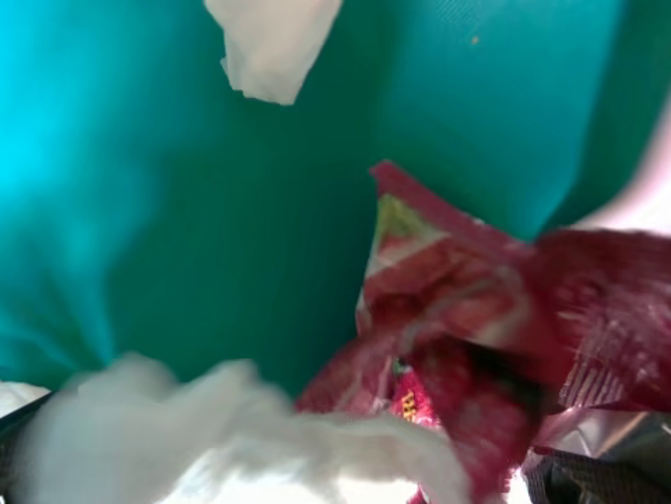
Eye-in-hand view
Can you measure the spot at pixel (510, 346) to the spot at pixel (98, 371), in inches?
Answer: I'd say 3.4 in.
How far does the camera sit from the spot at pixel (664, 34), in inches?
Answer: The camera is 2.7 in from the spot at pixel (664, 34).
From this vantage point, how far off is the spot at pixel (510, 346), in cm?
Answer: I'd say 6.9 cm.
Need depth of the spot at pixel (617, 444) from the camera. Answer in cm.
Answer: About 7.3 cm.
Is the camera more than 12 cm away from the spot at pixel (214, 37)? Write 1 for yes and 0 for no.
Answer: 0
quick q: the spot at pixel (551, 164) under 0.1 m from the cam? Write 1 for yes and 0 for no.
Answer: 1
